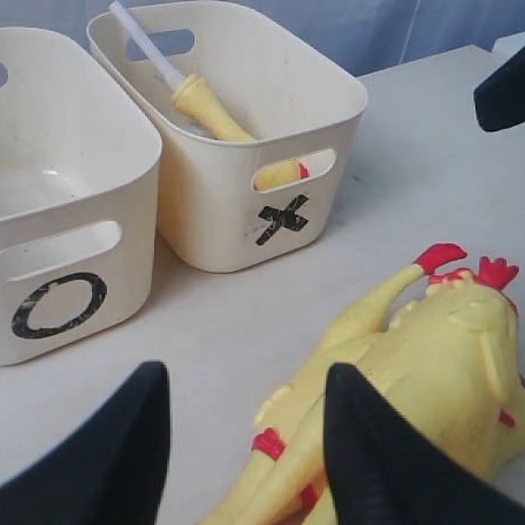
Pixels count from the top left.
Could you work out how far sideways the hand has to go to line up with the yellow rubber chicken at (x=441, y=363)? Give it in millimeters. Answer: Right by 91 mm.
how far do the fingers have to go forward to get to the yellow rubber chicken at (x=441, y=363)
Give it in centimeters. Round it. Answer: 13 cm.
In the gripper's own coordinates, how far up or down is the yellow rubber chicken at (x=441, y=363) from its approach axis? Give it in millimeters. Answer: Down by 71 mm.
